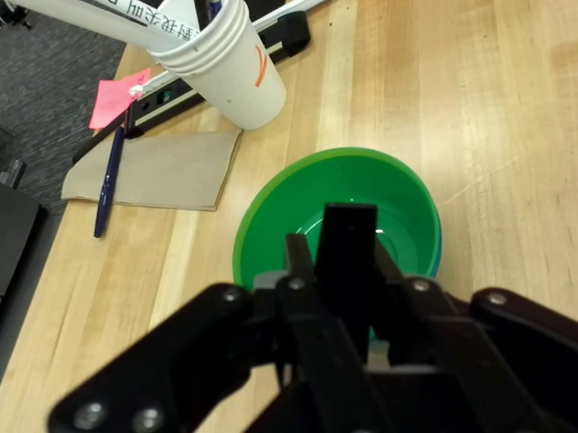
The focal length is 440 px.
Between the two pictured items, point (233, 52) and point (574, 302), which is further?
point (233, 52)

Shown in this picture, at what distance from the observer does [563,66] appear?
295 millimetres

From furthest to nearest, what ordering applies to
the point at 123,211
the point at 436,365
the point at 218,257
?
the point at 123,211
the point at 218,257
the point at 436,365

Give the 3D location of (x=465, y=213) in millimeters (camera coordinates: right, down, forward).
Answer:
(108, -2, 283)

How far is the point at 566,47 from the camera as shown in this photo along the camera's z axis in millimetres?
300

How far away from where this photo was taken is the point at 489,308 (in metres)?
0.12

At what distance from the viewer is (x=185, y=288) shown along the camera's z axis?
0.36 metres

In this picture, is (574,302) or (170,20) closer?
(574,302)

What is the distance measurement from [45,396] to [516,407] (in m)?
0.42

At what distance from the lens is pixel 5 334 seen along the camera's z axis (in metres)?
2.43

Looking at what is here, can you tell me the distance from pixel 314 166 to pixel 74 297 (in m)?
0.29

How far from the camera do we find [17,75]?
4486 mm

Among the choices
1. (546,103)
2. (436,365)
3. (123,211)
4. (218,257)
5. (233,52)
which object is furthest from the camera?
(123,211)

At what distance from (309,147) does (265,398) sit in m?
0.20

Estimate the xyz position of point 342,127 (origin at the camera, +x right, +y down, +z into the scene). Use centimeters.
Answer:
(4.2, -7.2, 36.0)

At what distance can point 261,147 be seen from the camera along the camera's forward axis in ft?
1.29

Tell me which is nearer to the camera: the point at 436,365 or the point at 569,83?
the point at 436,365

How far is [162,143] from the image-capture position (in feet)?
1.50

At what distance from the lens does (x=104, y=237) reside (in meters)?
0.44

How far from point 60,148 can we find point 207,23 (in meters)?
3.50

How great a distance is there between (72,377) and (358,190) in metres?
0.30

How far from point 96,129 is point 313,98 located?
0.30 metres

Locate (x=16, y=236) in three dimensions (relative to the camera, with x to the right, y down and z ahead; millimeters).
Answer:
(-1724, 128, 2675)
